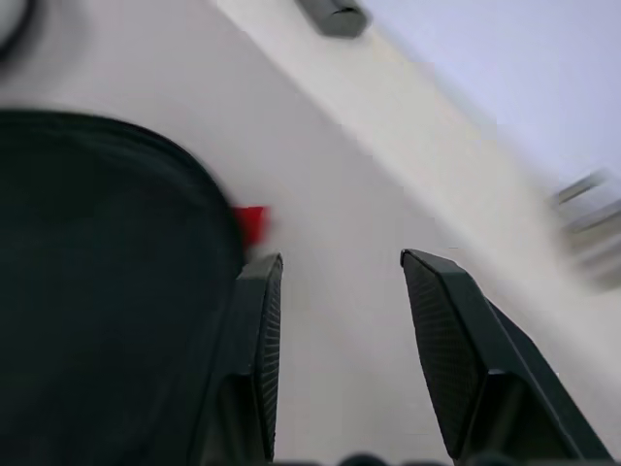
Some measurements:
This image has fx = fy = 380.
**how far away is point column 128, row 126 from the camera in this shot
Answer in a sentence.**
The depth is 227 millimetres.

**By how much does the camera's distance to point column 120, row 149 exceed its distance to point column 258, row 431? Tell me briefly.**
by 154 millimetres

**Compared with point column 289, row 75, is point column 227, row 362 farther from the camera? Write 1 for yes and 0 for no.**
0

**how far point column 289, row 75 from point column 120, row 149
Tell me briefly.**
200 millimetres or so.

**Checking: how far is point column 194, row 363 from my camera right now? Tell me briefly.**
About 60 millimetres from the camera.

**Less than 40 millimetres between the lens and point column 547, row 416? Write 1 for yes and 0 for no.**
0

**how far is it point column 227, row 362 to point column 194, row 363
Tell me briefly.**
Roughly 5 millimetres.

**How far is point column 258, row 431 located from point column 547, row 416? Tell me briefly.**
Estimated: 45 millimetres.

